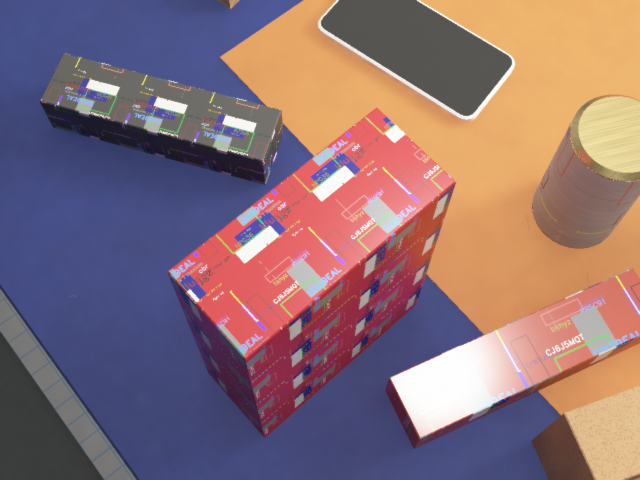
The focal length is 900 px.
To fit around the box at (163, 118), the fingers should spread 59 millimetres.
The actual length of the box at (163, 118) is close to 186 millimetres.
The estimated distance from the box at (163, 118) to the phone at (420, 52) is 224 millimetres.
